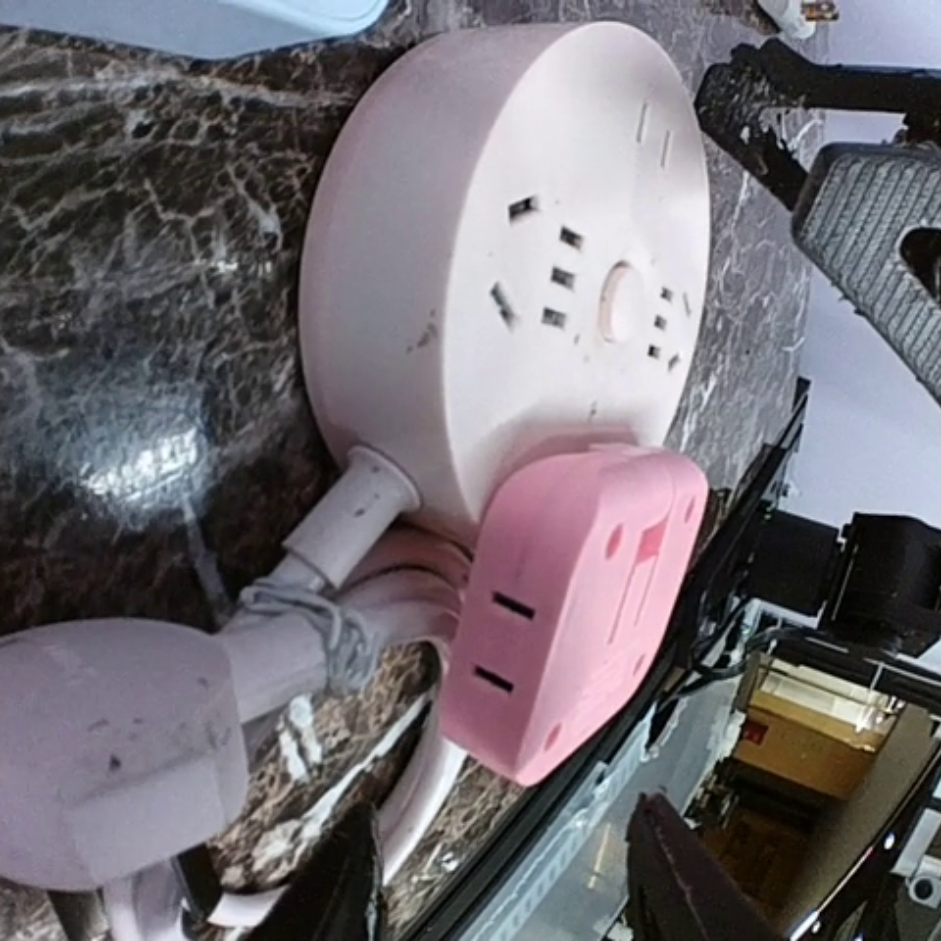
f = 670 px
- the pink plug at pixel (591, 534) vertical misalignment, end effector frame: Up 0.042 m
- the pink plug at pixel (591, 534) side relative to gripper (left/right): Right
